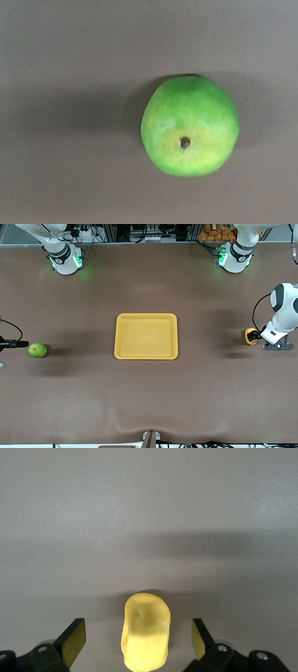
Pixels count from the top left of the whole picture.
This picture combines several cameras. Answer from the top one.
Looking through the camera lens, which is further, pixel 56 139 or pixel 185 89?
pixel 56 139

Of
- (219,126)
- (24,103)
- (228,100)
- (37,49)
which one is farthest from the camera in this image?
(24,103)

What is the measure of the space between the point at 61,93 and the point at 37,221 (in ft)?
0.51

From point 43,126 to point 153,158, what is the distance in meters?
0.12

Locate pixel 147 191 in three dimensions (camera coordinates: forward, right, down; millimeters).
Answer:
(383, -1, 81)

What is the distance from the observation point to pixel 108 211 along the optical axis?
39.7cm

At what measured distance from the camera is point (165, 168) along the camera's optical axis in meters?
0.30

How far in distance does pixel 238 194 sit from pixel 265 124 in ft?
0.26

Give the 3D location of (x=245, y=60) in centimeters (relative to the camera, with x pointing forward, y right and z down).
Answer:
(32.0, 8.2, -4.4)

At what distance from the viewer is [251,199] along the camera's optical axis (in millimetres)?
376

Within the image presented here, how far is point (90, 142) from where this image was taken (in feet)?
1.20

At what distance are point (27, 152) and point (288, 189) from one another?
261 mm

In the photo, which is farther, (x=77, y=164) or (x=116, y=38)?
(x=77, y=164)

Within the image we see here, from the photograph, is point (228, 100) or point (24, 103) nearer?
point (228, 100)

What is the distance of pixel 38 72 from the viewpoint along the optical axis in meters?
0.34

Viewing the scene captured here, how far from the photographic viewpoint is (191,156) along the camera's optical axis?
0.943 feet

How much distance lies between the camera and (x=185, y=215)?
39.2 centimetres

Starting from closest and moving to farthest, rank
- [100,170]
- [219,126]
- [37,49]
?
[219,126], [37,49], [100,170]

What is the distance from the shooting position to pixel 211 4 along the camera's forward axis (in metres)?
0.30

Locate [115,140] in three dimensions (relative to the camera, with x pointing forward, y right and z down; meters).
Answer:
(0.362, -0.031, 0.027)

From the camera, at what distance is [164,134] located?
0.939 ft

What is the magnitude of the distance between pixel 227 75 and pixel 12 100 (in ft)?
0.65

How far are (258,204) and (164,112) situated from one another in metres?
0.17
